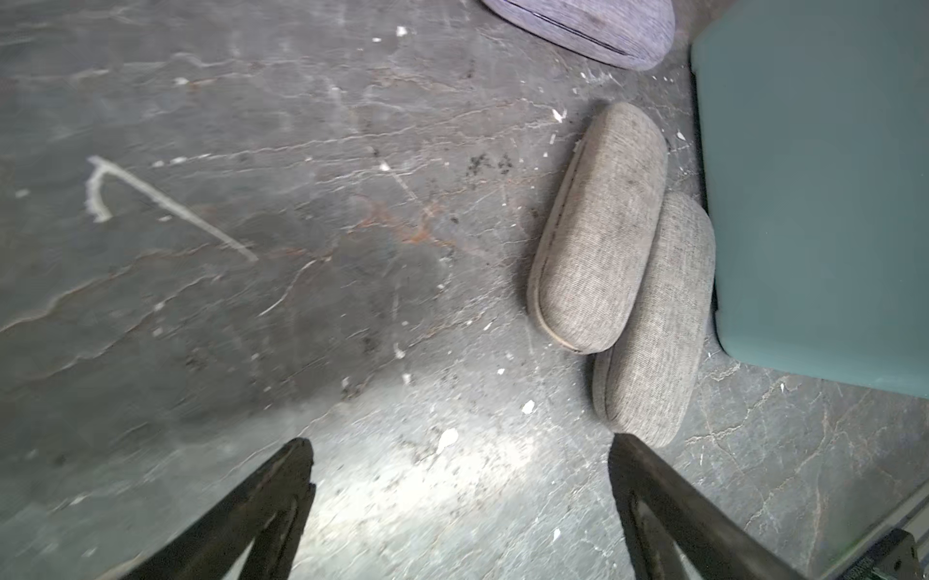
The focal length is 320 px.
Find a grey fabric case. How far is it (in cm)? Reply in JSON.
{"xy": [591, 256], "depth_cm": 17.6}
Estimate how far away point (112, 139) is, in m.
0.135
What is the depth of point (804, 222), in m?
0.205
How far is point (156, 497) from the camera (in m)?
0.129
